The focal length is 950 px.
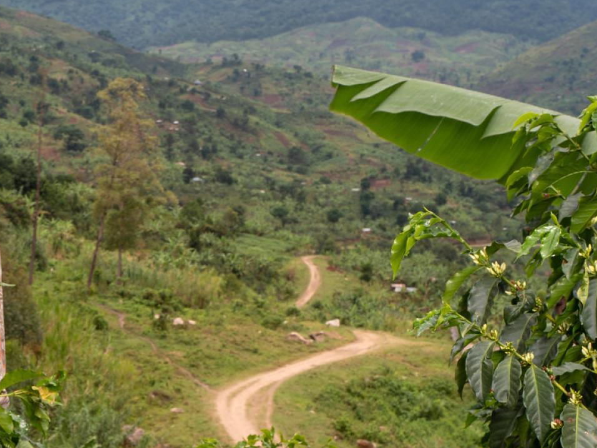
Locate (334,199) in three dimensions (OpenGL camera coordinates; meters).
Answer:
(1.49, 1.06, -42.58)

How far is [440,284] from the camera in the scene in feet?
81.7

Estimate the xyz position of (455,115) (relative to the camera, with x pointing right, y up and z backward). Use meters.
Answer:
(0.54, 0.39, -3.54)

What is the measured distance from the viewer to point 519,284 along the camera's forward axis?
7.00 feet

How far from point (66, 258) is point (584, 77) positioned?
66930 millimetres

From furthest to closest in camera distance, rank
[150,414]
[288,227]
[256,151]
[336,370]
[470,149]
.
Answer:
[256,151] → [288,227] → [336,370] → [150,414] → [470,149]

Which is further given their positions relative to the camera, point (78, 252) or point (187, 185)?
point (187, 185)

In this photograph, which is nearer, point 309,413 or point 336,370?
point 309,413

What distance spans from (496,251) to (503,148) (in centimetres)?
137

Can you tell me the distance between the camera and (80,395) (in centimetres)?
883

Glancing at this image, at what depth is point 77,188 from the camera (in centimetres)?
2705

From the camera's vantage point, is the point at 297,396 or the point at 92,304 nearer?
the point at 297,396

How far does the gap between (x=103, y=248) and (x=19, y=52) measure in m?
39.2

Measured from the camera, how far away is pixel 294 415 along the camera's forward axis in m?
11.0

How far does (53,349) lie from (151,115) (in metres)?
39.3

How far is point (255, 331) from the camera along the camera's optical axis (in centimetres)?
1517

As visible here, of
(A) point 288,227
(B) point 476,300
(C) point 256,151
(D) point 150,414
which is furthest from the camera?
(C) point 256,151

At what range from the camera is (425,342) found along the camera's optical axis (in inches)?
669

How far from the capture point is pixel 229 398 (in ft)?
36.8

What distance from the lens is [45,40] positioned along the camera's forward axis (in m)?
70.9

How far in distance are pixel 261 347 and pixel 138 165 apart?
3670mm

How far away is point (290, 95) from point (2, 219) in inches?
2136

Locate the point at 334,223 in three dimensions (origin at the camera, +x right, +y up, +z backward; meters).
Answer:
(1.28, 0.04, -37.46)
